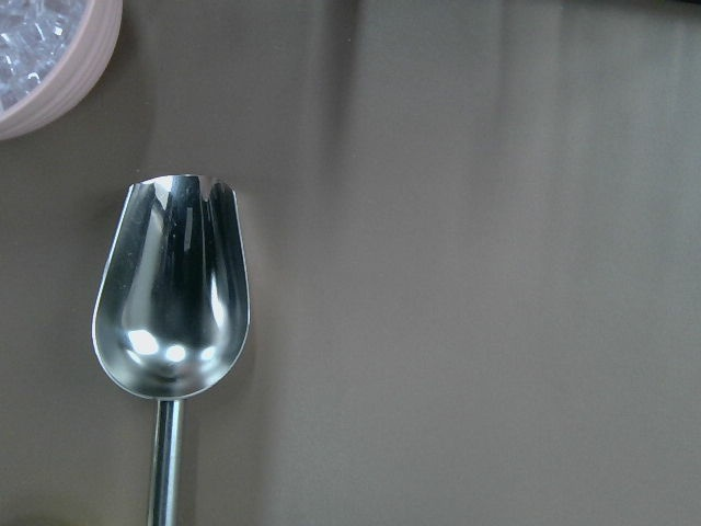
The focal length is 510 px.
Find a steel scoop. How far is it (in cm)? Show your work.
Pixel: (170, 290)
Edges: (92, 330), (232, 365)
Size in the image = sqrt((232 - 92)**2 + (365 - 330)**2) = 144 px
Physical size ~ 9.0 cm
Depth = focal length * physical size / size in the image = 510 * 9.0 / 144 = 31.9 cm
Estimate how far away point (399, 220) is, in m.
0.359
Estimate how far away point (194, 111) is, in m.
0.354
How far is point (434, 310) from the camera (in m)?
0.361
